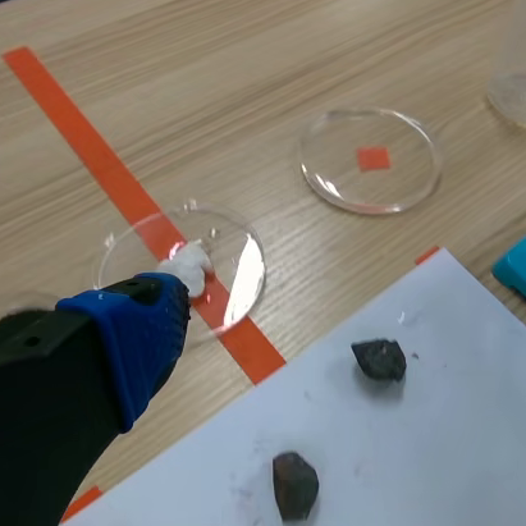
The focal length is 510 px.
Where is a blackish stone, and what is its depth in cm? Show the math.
Location: (293, 474)
Opposite edges: (295, 453), (295, 520)
Apparent size = 520 − 453 = 67 px
Real size ≈ 2.7 cm
Distance = focal length × real size ÷ apparent size = 510 × 2.7 ÷ 67 = 20.6 cm
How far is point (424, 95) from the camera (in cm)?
37.4
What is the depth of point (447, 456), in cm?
23.8
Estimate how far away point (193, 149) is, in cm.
33.0
